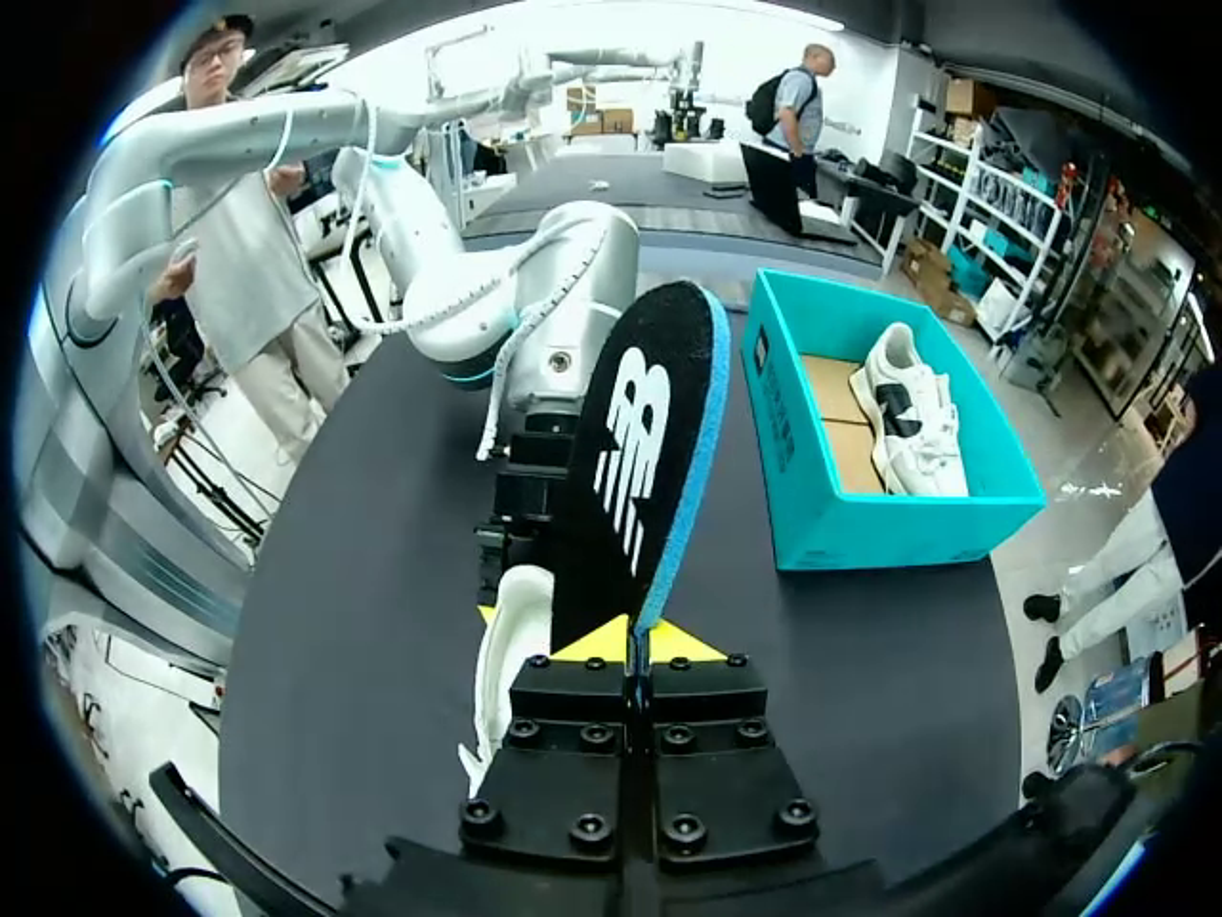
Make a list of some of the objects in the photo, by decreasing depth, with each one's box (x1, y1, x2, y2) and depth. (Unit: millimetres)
1. cardboard box: [901, 239, 951, 287], 2424 mm
2. cardboard box: [916, 264, 951, 306], 2352 mm
3. cardboard box: [926, 290, 976, 327], 2252 mm
4. black laptop: [741, 143, 855, 245], 956 mm
5. cardboard box: [800, 355, 886, 495], 483 mm
6. white shoe: [850, 323, 968, 497], 407 mm
7. cardboard box: [741, 269, 1046, 571], 299 mm
8. white shoe: [458, 565, 554, 797], 272 mm

